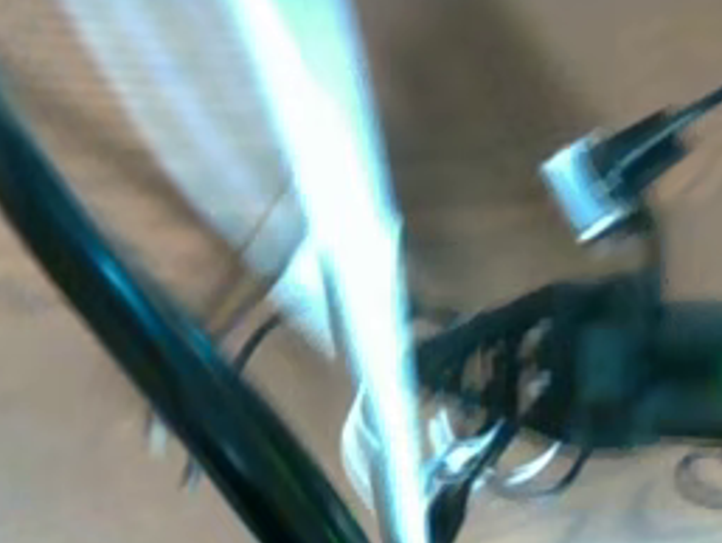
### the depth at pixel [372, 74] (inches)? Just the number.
19.4

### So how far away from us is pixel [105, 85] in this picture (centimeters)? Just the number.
39.6

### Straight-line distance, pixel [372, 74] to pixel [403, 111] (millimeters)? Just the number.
26

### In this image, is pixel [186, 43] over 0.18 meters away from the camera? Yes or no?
yes

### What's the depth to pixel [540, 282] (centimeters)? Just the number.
55.7

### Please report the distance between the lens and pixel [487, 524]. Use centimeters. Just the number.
50.1

